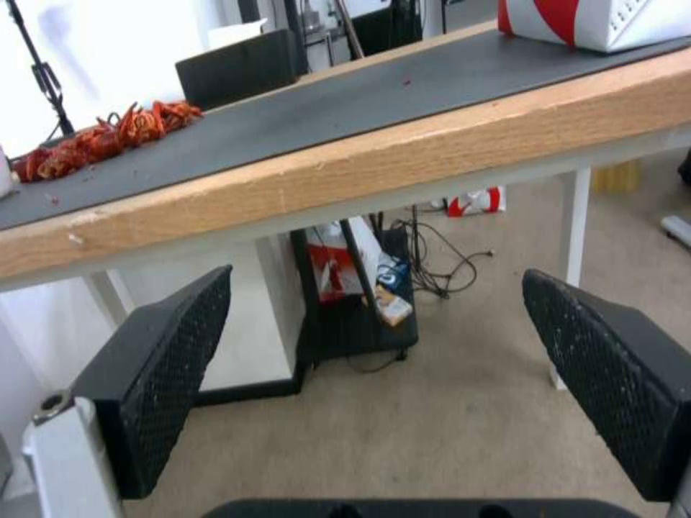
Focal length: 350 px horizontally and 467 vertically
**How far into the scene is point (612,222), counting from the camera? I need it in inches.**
It's 60.4 in away.

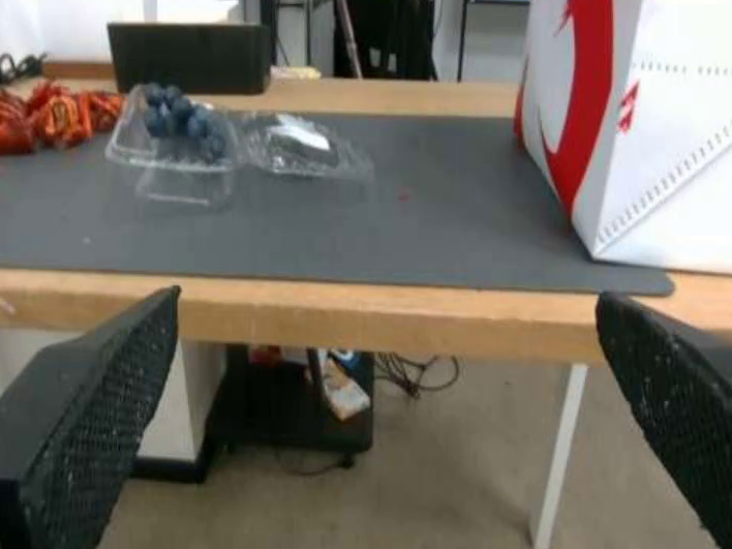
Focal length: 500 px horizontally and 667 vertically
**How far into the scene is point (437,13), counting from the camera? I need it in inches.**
It's 102.8 in away.

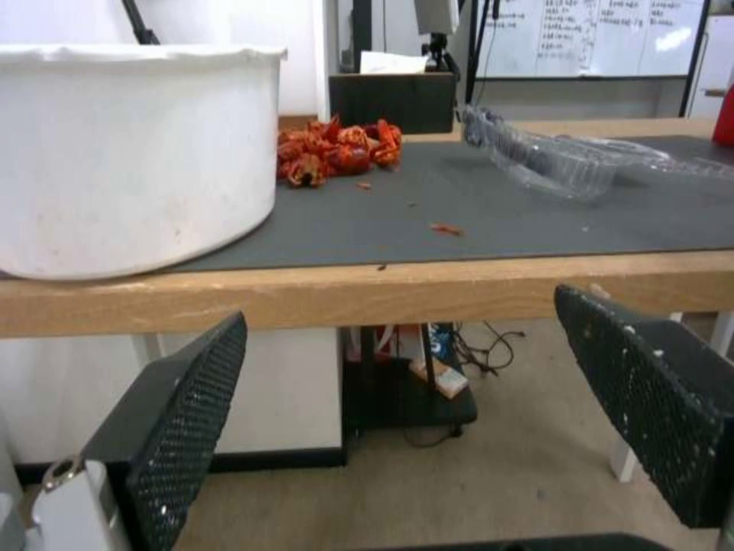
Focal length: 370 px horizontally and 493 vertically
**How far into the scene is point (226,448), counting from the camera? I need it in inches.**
It's 43.6 in away.

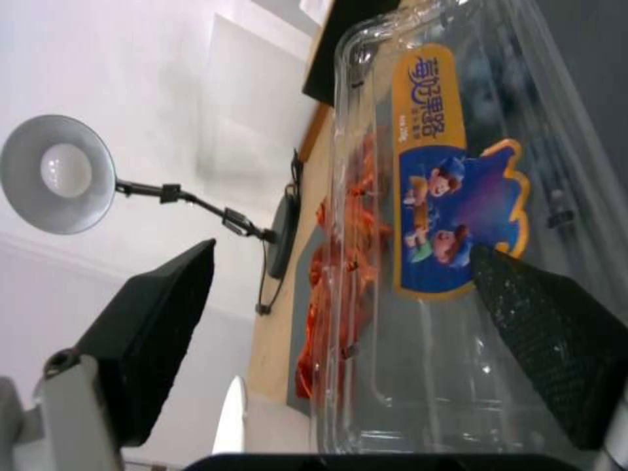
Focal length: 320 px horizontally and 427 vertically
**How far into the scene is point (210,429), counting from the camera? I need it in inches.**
It's 42.7 in away.

